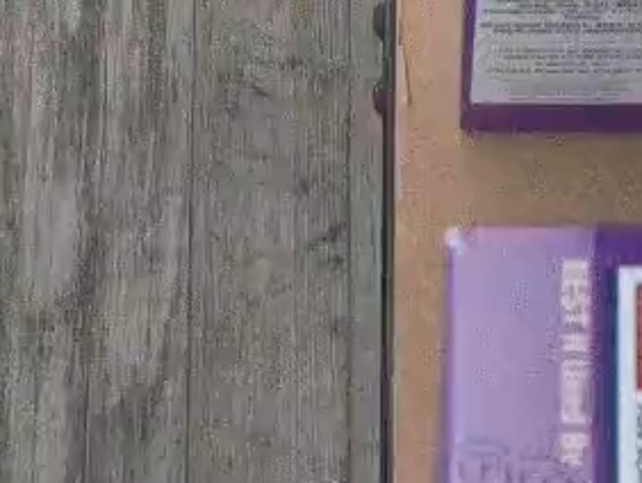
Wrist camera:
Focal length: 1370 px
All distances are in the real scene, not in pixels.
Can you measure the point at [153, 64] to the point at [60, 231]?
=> Just about 5.8 cm.
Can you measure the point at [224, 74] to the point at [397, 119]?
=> Just about 9.4 cm.
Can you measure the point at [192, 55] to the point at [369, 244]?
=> Just about 7.9 cm.
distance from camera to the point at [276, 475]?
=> The depth is 38.9 cm.
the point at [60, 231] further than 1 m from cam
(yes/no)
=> no
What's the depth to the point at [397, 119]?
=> Somewhere near 33.9 cm.
